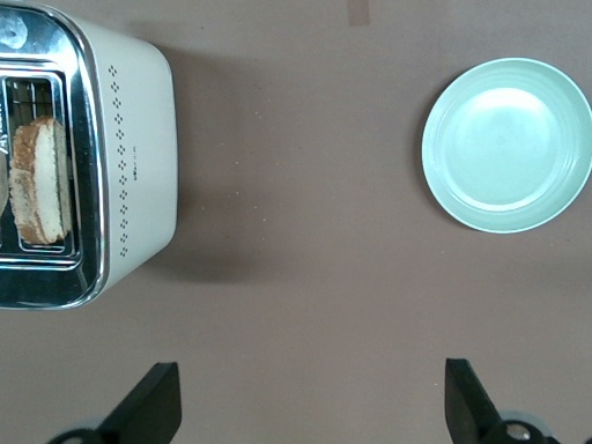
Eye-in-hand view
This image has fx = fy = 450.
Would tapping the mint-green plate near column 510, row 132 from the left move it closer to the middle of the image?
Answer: no
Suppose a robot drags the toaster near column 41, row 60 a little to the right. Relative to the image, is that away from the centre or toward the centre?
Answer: toward the centre
